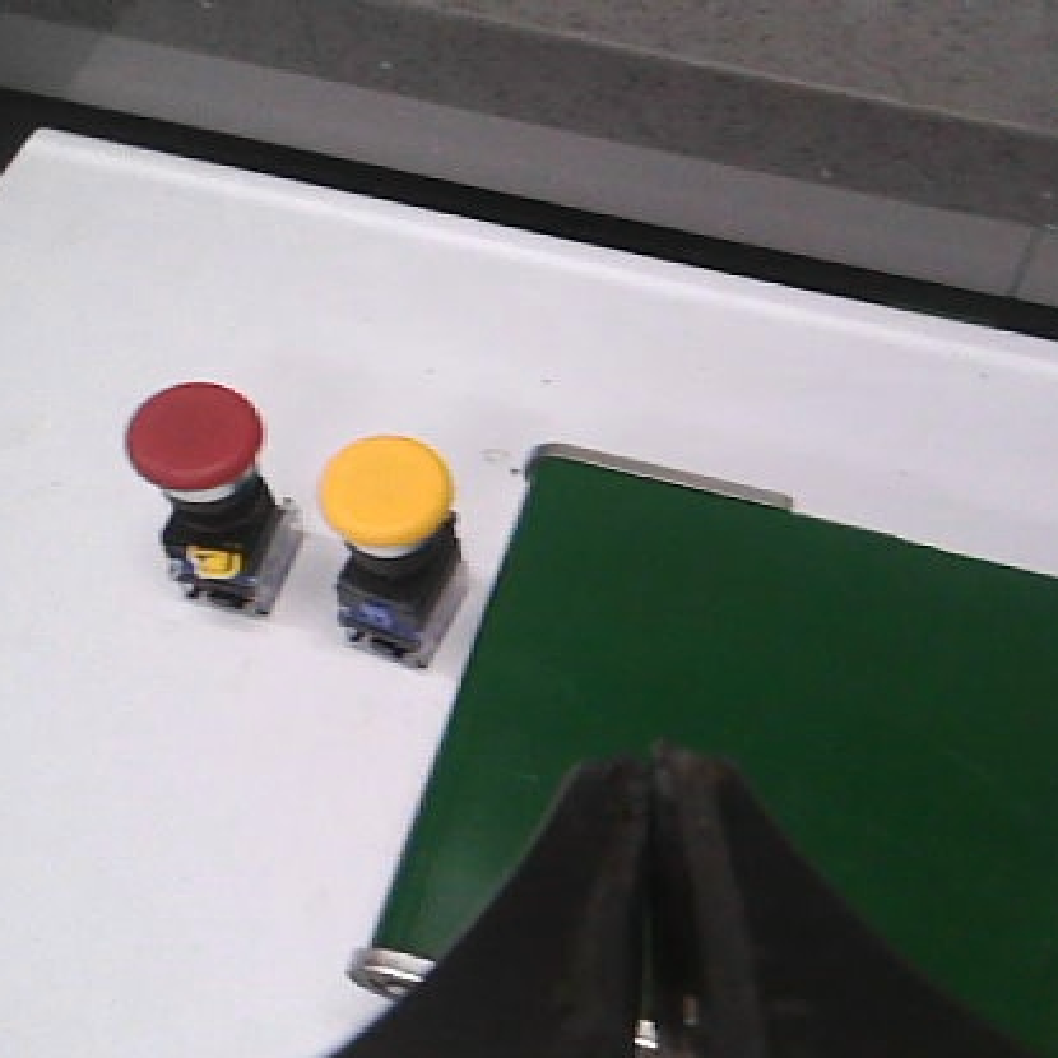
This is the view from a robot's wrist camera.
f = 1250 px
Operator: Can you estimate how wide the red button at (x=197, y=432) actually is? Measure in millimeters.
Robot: It's about 37 mm across.
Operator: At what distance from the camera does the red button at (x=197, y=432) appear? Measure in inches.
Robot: I'd estimate 14.2 in.
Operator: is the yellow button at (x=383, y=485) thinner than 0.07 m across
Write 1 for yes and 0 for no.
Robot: 1
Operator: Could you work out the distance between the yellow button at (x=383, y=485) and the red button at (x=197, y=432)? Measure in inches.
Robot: Straight line: 2.2 in.
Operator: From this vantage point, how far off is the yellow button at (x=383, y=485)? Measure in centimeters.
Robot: The camera is 35.6 cm from the yellow button at (x=383, y=485).
